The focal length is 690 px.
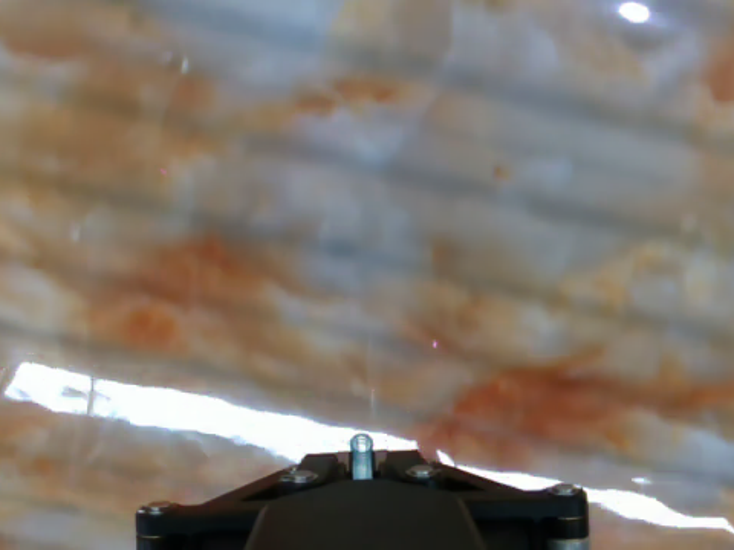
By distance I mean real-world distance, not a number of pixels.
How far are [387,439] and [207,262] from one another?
12.6 cm

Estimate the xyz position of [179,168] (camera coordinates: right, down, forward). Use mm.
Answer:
(-73, -42, 271)

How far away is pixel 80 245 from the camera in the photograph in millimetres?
293

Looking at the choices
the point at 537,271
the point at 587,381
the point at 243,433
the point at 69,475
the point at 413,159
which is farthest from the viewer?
the point at 69,475

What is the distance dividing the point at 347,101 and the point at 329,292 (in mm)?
85

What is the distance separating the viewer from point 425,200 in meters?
0.271

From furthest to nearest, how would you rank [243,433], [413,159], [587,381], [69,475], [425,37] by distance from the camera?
[69,475] → [243,433] → [587,381] → [413,159] → [425,37]

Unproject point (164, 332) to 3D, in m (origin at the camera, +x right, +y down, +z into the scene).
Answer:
(-0.092, 0.026, 0.315)

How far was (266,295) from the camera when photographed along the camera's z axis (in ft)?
0.987

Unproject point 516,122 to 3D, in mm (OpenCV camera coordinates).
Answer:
(54, -55, 252)

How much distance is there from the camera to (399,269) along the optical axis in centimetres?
28.9

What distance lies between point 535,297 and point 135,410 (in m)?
0.201

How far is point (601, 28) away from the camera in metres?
0.233

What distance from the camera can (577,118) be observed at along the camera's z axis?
250 mm

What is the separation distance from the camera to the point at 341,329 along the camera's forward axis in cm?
30.8

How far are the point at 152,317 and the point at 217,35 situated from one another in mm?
131

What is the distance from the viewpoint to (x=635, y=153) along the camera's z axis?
0.837 ft

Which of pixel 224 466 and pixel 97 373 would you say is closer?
pixel 97 373

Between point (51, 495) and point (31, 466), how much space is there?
0.023 meters

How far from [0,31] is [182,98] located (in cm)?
6.6

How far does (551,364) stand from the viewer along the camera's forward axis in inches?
12.19

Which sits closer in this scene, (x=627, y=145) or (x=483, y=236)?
(x=627, y=145)
